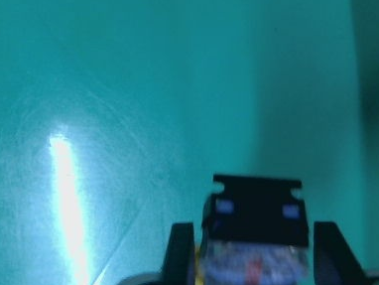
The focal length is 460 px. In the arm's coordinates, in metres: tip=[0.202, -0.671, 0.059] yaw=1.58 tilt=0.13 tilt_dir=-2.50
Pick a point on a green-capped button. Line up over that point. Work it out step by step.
Green-capped button: at (252, 252)
Spot straight below the gripper: (254, 252)
Error right in the picture ≈ 0.000 m
Error up in the picture ≈ 0.009 m
Picture right, in the arm's axes = (cos(yaw), sin(yaw)) = (cos(1.58), sin(1.58)) = (-0.009, 1.000)
Picture up, in the arm's axes = (-sin(yaw), cos(yaw)) = (-1.000, -0.009)
Move = error right × picture right + error up × picture up = 0.000 × (-0.009, 1.000) + 0.009 × (-1.000, -0.009) = (-0.009, 0.000) m
Target = tip + move = (0.202, -0.671) + (-0.009, 0.000) = (0.193, -0.671) m
Length of the move = √((-0.009)² + 0.000²) = 0.009 m
Lined up before moving (within 0.02 m)? 0.009 < 0.02, so yes
